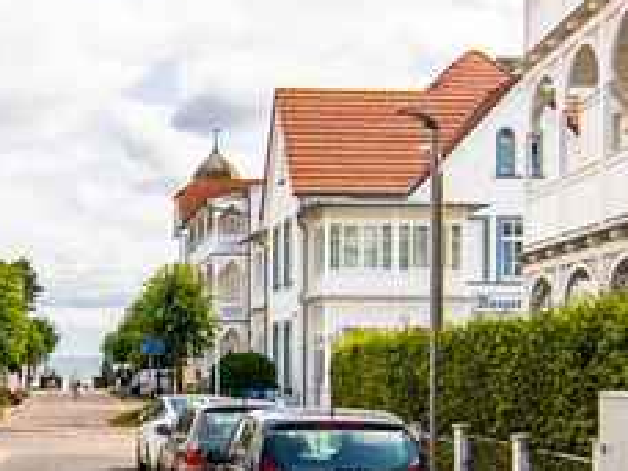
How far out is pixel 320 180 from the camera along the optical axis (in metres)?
49.2

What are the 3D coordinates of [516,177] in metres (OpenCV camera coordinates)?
(5.77, -1.67, 48.45)

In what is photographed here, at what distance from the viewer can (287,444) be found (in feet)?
42.0

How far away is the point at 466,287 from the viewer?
47.5 m

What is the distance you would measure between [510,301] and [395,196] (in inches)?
321

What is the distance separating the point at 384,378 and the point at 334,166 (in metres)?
22.9

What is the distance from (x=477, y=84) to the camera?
54.7 metres

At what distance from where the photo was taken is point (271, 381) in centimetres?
5315

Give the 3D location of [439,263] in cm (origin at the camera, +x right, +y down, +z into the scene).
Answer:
(167, 38, 2257)

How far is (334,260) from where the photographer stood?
159 feet

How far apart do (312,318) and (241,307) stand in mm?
24411

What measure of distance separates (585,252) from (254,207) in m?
41.9

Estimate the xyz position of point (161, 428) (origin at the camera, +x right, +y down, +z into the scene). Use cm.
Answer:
(-239, 302, 2540)

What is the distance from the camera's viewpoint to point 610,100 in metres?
22.6

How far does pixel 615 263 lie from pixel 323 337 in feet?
83.7

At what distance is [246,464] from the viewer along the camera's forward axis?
44.1ft

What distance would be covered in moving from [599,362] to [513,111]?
32.4 m

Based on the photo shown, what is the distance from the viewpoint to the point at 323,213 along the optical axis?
4876 cm
